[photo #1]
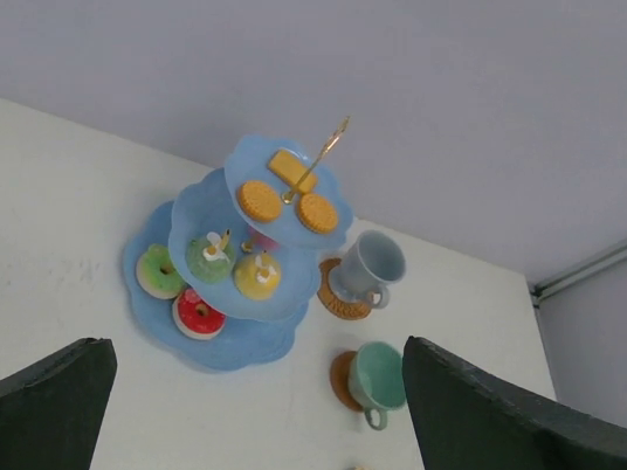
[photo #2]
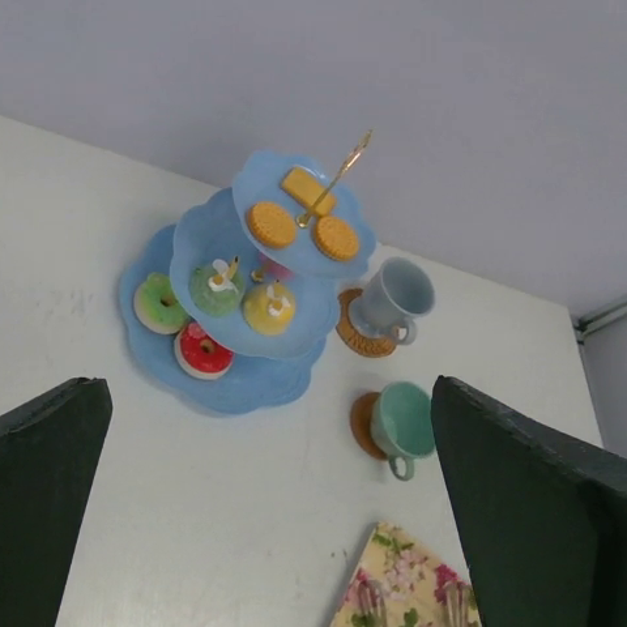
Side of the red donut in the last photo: left.
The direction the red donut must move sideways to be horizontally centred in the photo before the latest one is right.
